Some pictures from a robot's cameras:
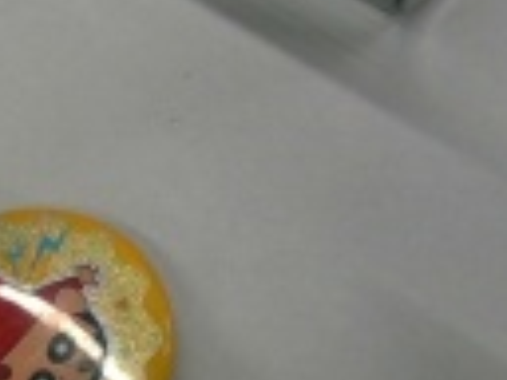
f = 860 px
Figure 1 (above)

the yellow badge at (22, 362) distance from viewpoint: 11.1 centimetres.
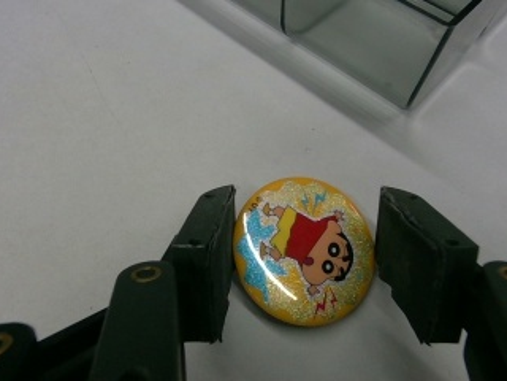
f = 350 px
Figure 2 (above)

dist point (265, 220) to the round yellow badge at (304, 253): 1.3 centimetres.
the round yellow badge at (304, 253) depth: 8.5 centimetres.
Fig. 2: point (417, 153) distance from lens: 12.3 centimetres.
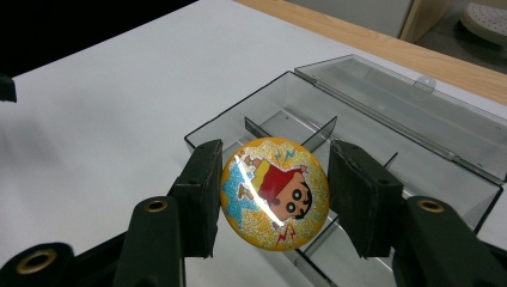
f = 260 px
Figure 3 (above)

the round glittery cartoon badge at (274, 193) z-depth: 8.6 centimetres.
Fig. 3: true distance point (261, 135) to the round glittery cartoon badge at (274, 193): 15.7 centimetres.
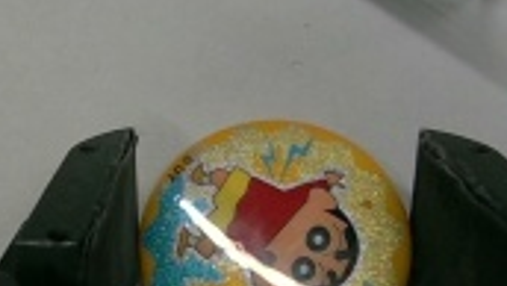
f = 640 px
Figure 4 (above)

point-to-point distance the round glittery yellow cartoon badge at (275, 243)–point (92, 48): 6.0 centimetres.
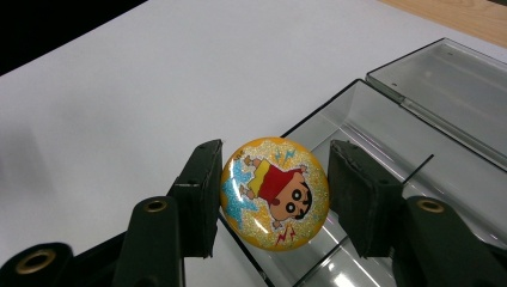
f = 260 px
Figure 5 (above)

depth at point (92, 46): 31.2 centimetres.
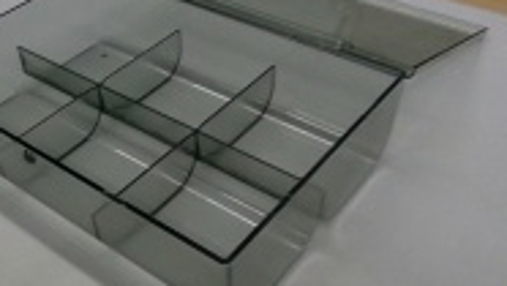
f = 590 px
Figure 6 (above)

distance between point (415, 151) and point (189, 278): 13.5 centimetres.
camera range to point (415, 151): 28.1 centimetres.
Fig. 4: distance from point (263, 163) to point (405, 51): 5.0 centimetres.
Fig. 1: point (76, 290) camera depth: 11.6 centimetres.
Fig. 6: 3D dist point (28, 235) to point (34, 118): 7.4 centimetres.
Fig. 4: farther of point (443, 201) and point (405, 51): Point (405, 51).
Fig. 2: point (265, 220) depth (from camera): 9.0 centimetres.
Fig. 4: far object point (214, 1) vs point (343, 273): Point (214, 1).
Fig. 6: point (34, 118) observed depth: 28.6 centimetres.
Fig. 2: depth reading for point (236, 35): 15.5 centimetres.
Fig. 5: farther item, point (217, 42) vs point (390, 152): Point (217, 42).
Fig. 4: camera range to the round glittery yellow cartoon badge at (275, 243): 8.8 centimetres.
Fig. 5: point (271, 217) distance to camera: 8.1 centimetres.
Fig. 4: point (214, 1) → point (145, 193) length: 4.8 centimetres.
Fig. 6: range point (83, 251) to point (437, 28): 24.3 centimetres.
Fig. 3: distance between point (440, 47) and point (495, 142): 150.6 centimetres.
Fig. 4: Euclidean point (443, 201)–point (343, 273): 1.6 centimetres.
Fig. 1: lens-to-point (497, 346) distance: 12.4 centimetres.
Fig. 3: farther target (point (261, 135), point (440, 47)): Point (440, 47).
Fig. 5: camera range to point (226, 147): 20.7 centimetres.
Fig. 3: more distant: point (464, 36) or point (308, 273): Point (464, 36).
